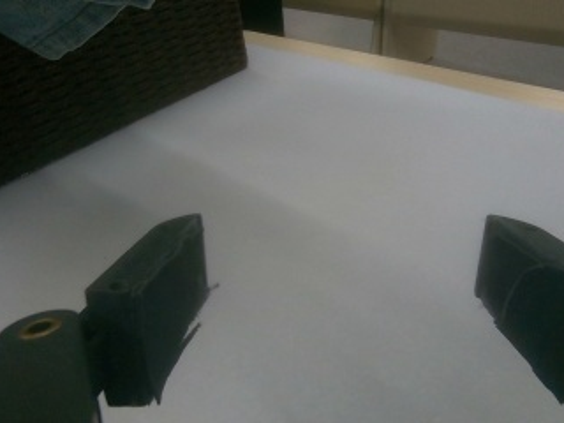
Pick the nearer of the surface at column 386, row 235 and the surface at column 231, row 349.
The surface at column 231, row 349.
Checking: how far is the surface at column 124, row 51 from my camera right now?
38.9 centimeters.
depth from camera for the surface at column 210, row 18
44.5 centimeters.
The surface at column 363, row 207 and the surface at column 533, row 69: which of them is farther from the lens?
The surface at column 533, row 69.
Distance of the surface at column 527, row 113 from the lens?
36.2 centimeters.
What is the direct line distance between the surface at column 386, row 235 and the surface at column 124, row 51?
31.5 centimeters.
